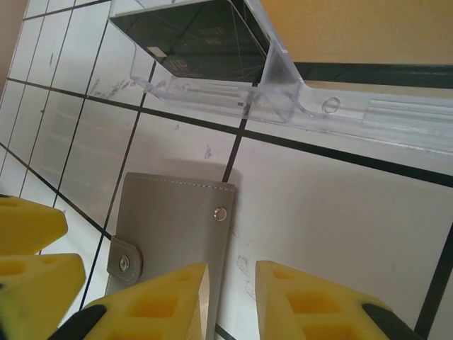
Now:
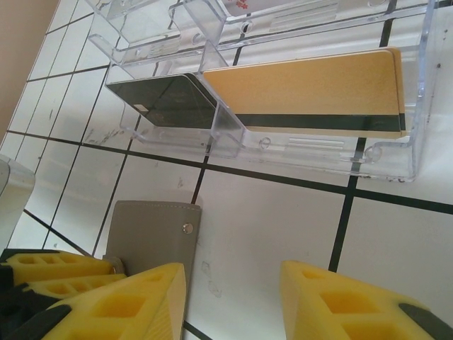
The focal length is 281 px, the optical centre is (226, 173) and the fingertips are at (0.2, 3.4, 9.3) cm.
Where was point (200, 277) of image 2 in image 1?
[236, 276]
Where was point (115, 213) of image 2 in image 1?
[125, 189]
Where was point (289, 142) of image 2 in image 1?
[369, 106]
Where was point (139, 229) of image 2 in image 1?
[157, 211]
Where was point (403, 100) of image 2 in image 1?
out of view
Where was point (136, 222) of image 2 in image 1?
[153, 201]
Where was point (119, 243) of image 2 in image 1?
[133, 225]
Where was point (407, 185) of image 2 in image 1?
out of view
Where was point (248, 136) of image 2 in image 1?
[307, 94]
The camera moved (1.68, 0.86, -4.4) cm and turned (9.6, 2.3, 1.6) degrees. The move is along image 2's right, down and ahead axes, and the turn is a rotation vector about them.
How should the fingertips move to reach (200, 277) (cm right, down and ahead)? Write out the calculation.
In image 1: (236, 276)
Lens distortion: small
Without the rotation = (236, 276) rotated by (-9.6, -2.3, -1.6) degrees = (229, 333)
Disparity in y = 333 - 277 = 56 px
Pixels from centre = 333 - 173 = 160 px
Depth = (focal length · move down - pixels from centre · move ahead) / disparity = (281 · 0.86 - 160 · (-4.4)) / 56 = (241.66 - (-704)) / 56 = 945.66 / 56 = 16.9 cm
Right of the camera = (x - centre x) · depth / focal length = (200 - 226) · 16.9 / 281 = -1.6 cm
Down from the camera = (y - centre y) · depth / focal length = (277 - 173) · 16.9 / 281 = 6.3 cm
Offset = (right, down, depth) - fingertips = (-1.6, 6.3, 16.9) - (0.2, 3.4, 9.3) = (-1.8, 2.9, 7.6) cm
Between the fingers? no
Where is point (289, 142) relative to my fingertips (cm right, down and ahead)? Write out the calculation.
In image 1: (369, 106)
Lens distortion: small
Without the rotation = (369, 106) rotated by (-9.6, -2.3, -1.6) degrees = (350, 151)
Disparity in x = 350 - 289 = 61 px
Pixels from centre = 350 - 226 = 124 px
Depth = (focal length · move right - pixels from centre · move ahead) / disparity = (281 · 1.68 - 124 · (-4.4)) / 61 = (472.08 - (-545.6)) / 61 = 1017.68 / 61 = 16.7 cm
Right of the camera = (x - centre x) · depth / focal length = (289 - 226) · 16.7 / 281 = 3.7 cm
Down from the camera = (y - centre y) · depth / focal length = (142 - 173) · 16.7 / 281 = -1.8 cm
Offset = (right, down, depth) - fingertips = (3.7, -1.8, 16.7) - (0.2, 3.4, 9.3) = (3.5, -5.2, 7.4) cm
Between the fingers? no
